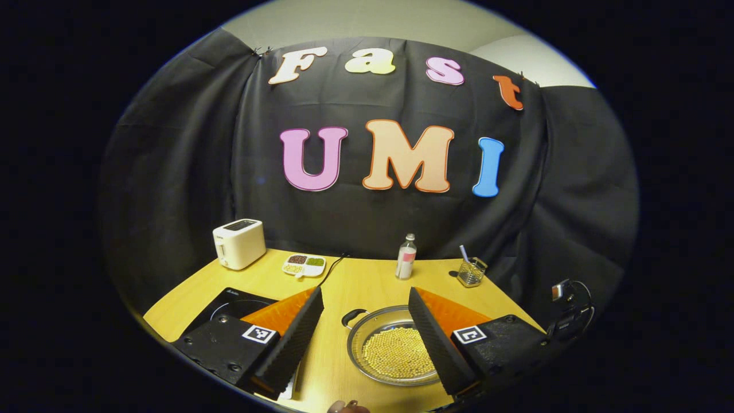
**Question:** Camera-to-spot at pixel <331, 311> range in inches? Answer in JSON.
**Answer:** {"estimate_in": 16.3}

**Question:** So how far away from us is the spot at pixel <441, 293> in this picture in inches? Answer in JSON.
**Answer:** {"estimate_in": 19.7}

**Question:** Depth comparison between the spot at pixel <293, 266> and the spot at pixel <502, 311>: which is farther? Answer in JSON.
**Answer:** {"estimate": "spot at pixel <293, 266>"}

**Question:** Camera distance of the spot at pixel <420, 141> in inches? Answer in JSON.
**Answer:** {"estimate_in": 24.7}

